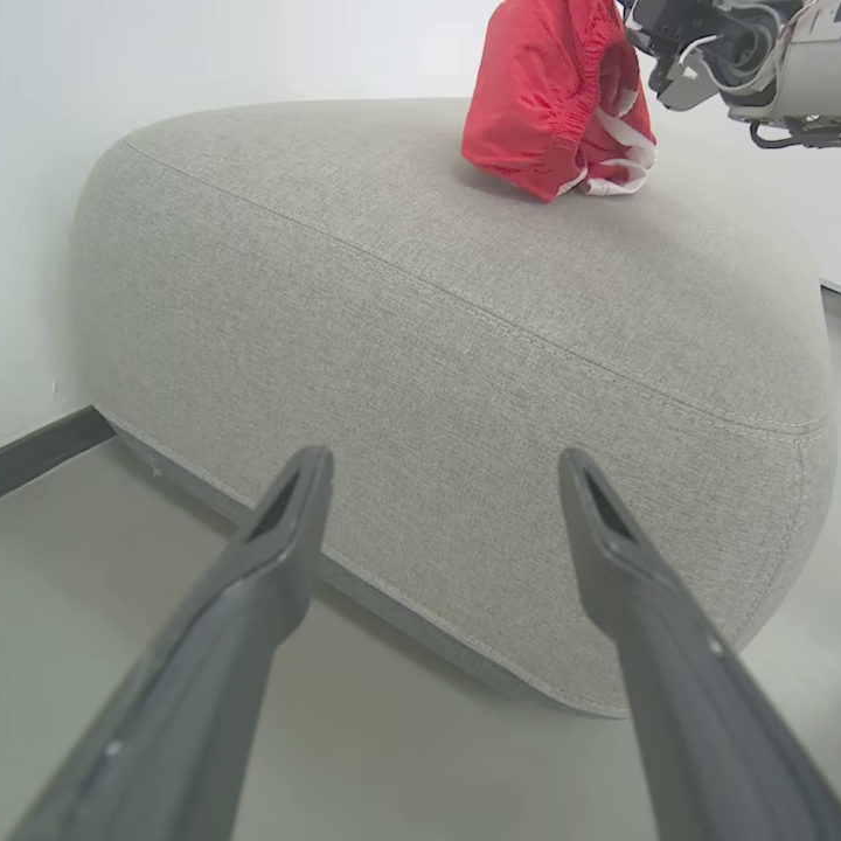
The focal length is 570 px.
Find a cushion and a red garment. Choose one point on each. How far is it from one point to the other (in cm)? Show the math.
Cushion: at (339, 299), depth ~ 33.3 cm
Red garment: at (547, 138), depth ~ 33.2 cm
Gap across the image ~ 15.4 cm
Depth gap = 33.3 - 33.2 = 0.1 cm
Distance = sqrt(gap across the image**2 + depth gap**2) = sqrt(15.4**2 + 0.1**2) = 15.4 cm
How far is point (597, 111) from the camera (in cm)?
36.6
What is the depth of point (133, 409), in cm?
44.5
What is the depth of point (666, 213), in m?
0.436
